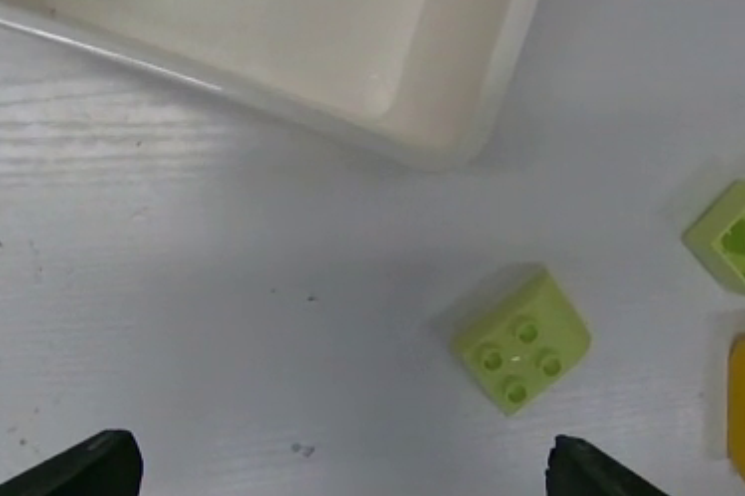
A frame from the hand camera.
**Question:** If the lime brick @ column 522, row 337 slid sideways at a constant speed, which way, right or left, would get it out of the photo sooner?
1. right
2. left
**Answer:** 1

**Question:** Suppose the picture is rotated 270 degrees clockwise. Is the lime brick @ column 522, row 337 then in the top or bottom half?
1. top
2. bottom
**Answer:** 1

